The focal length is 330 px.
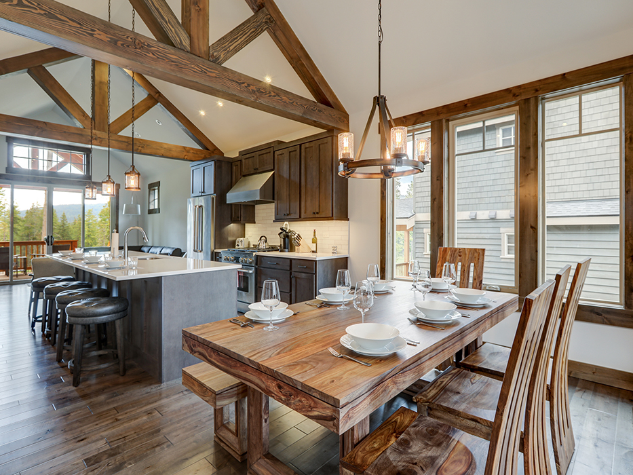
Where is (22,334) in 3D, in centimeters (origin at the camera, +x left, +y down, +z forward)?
(356, 117, 392)

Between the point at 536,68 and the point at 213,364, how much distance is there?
12.3 ft

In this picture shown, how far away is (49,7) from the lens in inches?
89.0

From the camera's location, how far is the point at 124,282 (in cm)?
331

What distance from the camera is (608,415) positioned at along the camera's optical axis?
2.28m

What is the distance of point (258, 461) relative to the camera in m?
1.66

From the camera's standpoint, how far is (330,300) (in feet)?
6.90

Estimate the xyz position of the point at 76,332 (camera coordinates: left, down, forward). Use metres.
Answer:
(1.99, 0.79, 2.69)

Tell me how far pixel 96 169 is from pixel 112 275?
25.2 ft

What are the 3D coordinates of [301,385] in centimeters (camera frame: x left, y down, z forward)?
(5, 47, 104)

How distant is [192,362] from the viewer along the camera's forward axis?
2.97m

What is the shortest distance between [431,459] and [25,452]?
222 cm

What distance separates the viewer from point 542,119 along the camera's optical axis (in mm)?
3177

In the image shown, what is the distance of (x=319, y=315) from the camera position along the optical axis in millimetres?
1853

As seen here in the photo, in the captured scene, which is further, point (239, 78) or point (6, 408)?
point (239, 78)

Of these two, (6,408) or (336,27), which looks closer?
(6,408)

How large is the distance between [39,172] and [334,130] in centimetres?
762

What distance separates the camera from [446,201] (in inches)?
149

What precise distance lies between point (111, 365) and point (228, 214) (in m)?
3.52

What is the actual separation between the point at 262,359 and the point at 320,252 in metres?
3.88

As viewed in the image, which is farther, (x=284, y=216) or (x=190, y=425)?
(x=284, y=216)

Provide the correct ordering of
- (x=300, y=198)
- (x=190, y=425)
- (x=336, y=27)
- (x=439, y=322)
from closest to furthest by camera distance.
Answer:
1. (x=439, y=322)
2. (x=190, y=425)
3. (x=336, y=27)
4. (x=300, y=198)

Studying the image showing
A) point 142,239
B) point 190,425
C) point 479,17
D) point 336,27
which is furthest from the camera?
point 142,239
